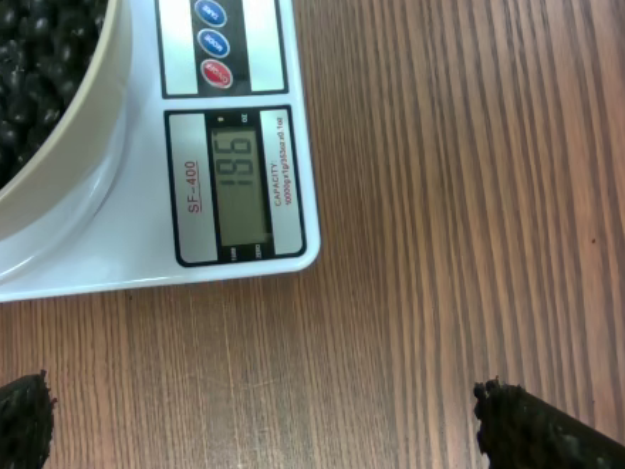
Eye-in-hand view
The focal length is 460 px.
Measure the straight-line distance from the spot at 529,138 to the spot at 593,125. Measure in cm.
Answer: 3.4
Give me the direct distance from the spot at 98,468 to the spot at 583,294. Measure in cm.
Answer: 23.9
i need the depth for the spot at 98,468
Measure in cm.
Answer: 19.8
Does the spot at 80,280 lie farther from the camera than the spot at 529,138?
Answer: No.
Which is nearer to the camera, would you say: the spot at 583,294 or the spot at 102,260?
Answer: spot at 102,260
